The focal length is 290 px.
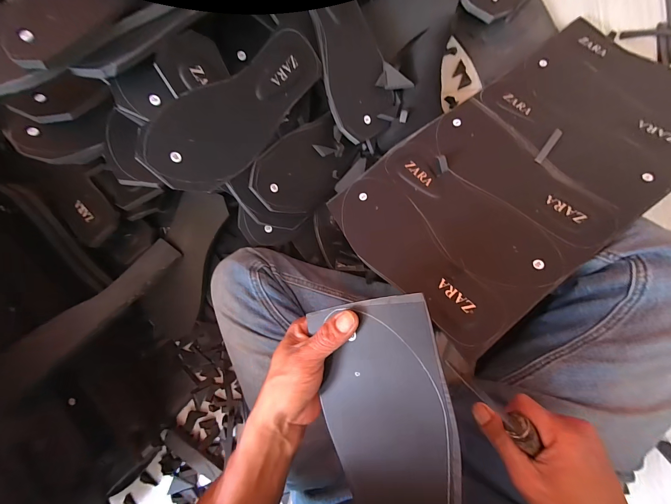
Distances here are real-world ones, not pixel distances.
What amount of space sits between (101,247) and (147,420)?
0.29m

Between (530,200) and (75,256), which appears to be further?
(75,256)

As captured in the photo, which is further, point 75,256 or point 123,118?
point 75,256

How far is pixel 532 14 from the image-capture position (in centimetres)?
47.6

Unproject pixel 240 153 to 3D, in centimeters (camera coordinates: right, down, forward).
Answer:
(-12.1, -12.6, 37.2)

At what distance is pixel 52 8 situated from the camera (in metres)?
0.29

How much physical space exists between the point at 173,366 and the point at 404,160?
0.52 metres

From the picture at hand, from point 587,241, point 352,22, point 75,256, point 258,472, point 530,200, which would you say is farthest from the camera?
point 75,256

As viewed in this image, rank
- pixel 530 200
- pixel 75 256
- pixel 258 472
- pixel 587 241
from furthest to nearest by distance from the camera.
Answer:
1. pixel 75 256
2. pixel 530 200
3. pixel 587 241
4. pixel 258 472

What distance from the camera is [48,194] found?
45.7 centimetres

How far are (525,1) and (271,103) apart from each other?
0.46m

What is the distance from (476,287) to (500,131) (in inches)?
9.08

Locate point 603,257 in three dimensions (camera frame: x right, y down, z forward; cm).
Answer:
(29.1, 0.6, 31.6)

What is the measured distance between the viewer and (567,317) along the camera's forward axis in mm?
338

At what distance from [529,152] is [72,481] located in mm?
743

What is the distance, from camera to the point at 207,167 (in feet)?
1.16

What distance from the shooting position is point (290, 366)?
9.22 inches

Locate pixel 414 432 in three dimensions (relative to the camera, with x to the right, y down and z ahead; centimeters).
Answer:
(5.8, 13.3, 21.4)

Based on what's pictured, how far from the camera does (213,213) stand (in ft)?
1.45

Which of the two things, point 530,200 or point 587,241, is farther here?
point 530,200

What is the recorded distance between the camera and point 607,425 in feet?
0.97

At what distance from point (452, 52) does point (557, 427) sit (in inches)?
21.75

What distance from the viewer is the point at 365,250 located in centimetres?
37.3
